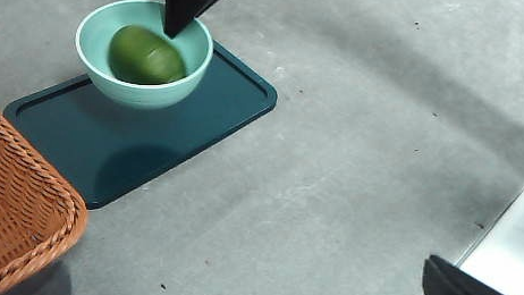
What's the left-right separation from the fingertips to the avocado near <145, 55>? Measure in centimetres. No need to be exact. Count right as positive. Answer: -10
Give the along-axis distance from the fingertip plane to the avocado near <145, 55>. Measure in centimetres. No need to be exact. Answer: 40
